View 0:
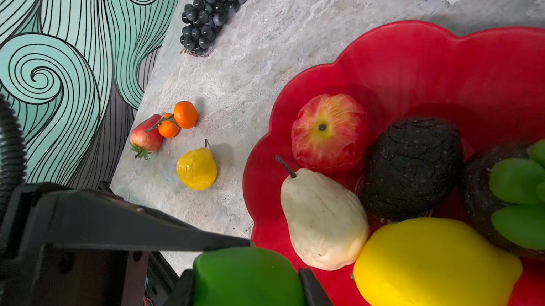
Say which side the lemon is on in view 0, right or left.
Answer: right
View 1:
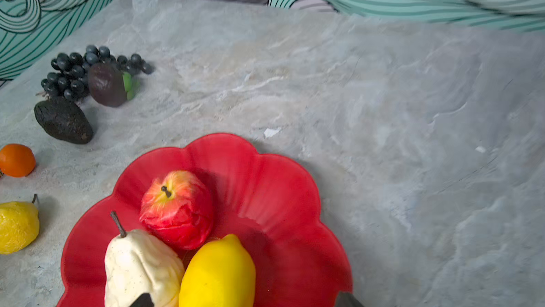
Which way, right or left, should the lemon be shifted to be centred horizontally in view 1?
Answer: right
